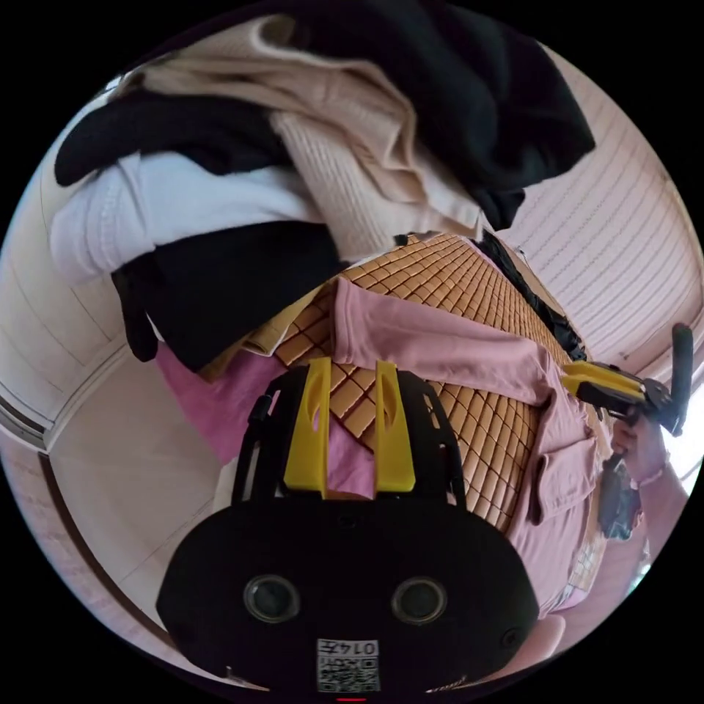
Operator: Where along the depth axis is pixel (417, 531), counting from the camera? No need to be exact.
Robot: approximately 4cm
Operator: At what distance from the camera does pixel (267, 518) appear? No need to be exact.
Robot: approximately 4cm
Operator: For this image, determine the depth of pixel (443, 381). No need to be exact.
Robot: approximately 30cm
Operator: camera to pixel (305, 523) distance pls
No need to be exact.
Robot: approximately 4cm
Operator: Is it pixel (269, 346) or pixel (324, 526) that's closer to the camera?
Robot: pixel (324, 526)
